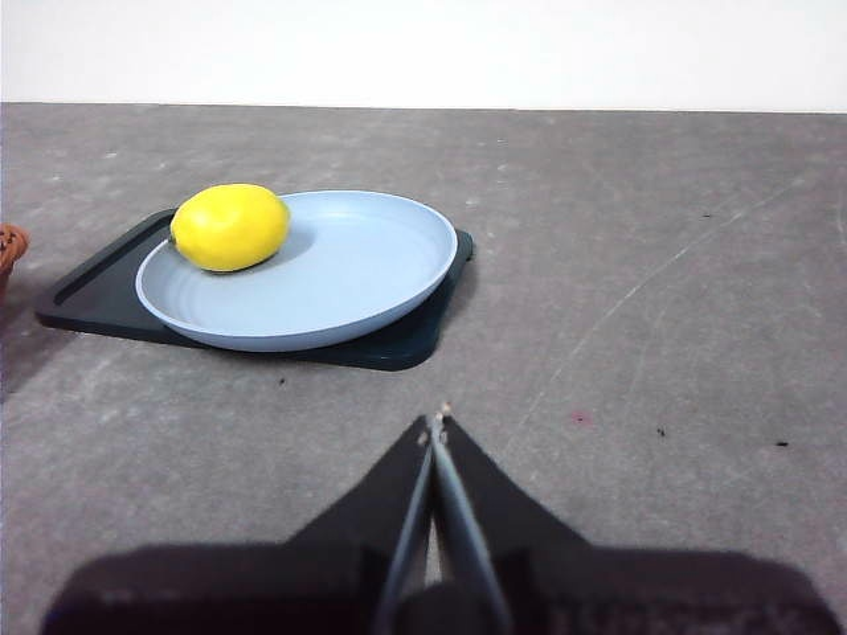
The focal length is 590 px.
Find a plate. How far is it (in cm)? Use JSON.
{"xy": [363, 257], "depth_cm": 41.9}
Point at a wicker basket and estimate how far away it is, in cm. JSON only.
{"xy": [13, 237], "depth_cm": 35.0}
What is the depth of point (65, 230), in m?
0.497
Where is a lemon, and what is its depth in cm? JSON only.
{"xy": [228, 228], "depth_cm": 37.8}
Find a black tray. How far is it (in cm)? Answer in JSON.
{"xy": [93, 300], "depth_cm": 39.6}
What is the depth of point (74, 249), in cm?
46.8
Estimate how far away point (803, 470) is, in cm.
26.1
